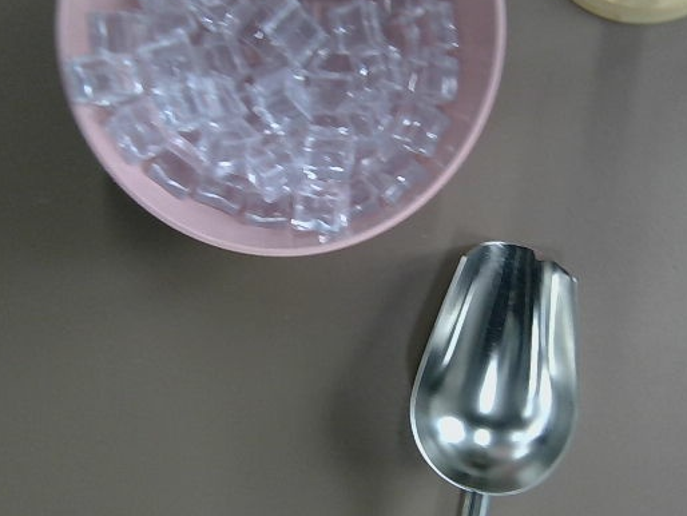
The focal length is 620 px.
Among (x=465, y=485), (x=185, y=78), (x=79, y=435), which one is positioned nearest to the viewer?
(x=185, y=78)

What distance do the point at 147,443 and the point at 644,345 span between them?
0.330 metres

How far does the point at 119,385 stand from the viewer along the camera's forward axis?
39.6 centimetres

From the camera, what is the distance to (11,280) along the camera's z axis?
393 millimetres

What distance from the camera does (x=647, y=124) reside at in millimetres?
386

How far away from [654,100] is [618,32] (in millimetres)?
48

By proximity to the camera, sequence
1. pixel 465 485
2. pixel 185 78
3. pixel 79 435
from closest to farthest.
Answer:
pixel 185 78, pixel 465 485, pixel 79 435

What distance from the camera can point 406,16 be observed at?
13.18 inches

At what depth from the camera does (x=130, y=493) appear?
39.5cm

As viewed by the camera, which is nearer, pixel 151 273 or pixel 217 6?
pixel 217 6

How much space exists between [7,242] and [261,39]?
0.203 metres

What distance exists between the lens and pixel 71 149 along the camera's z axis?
376 mm

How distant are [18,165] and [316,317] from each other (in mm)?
202

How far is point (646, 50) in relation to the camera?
1.255 feet

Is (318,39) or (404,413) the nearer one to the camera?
(318,39)

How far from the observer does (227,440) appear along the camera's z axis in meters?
0.399

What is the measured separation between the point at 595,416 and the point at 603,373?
0.098 ft

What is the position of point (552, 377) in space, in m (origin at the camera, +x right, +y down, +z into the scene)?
(0.127, 0.072, 0.366)

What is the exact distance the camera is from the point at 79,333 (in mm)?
395

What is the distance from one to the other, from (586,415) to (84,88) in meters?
0.355

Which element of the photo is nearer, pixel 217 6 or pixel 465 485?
pixel 217 6

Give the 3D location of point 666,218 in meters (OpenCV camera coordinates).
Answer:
(0.208, -0.026, 0.390)

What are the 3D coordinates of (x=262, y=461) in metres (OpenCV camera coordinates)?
(-0.053, 0.133, 0.402)
